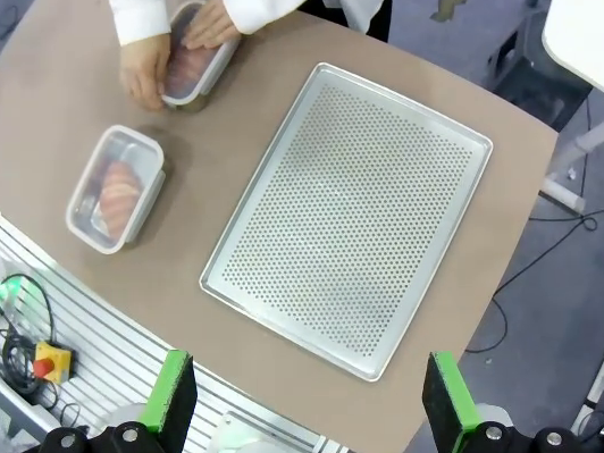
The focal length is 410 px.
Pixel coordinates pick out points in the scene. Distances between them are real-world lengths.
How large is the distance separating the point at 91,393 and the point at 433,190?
81.1 cm

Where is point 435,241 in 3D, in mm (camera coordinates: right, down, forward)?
(195, 21, 584)

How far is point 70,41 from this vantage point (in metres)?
0.733

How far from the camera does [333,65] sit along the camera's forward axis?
64.1cm

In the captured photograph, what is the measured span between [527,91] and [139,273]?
4.380 feet

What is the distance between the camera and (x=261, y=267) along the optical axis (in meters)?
0.618

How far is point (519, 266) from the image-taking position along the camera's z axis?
1392 mm

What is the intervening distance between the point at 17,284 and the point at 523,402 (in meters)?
1.706

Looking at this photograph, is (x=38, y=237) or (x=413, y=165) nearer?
(x=413, y=165)

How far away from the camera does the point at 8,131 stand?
0.738 m

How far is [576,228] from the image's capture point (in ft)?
4.491

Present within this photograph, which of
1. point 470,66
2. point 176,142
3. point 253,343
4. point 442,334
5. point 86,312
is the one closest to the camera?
point 442,334

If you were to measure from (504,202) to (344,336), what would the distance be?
317mm

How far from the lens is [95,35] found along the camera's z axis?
28.53 inches

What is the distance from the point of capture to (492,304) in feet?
4.569

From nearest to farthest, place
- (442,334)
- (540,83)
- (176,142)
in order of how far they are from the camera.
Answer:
(442,334), (176,142), (540,83)

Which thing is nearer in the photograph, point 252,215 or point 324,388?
point 324,388

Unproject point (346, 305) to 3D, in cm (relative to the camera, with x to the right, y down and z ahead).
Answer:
(6.5, 11.6, 59.3)

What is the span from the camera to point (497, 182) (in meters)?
0.583

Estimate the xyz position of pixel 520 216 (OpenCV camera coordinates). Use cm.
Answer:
(33.4, -1.8, 57.3)

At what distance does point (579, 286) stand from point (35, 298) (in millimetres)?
1784

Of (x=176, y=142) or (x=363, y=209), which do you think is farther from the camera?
(x=176, y=142)

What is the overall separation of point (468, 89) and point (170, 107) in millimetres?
498
